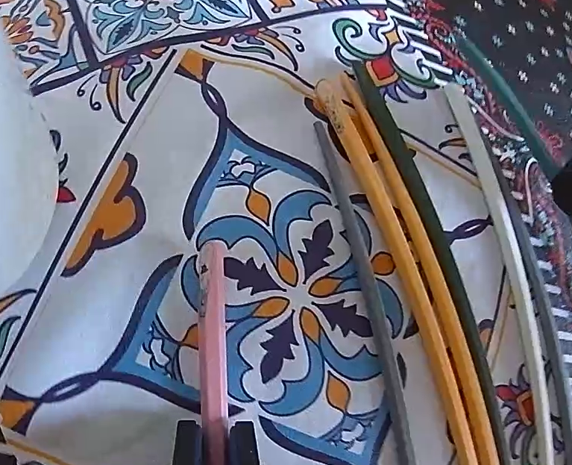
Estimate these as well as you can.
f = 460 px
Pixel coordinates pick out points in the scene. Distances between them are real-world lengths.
Question: What's the spatial distance between the point at <18, 363> and the point at <514, 199>?
Answer: About 186 mm apart.

Question: So how far away from us is the point at <448, 320> in this picture?
Answer: Somewhere near 142 mm.

Question: Distance of the point at <340, 198> from the lens?
Answer: Roughly 149 mm from the viewpoint.

Question: What's the range from the camera to the point at <570, 436>?
Answer: Roughly 142 mm.

Question: Tell me which of the point at <514, 199> and the point at <315, 399> sits nearer to the lens.
Answer: Pretty sure it's the point at <315, 399>.

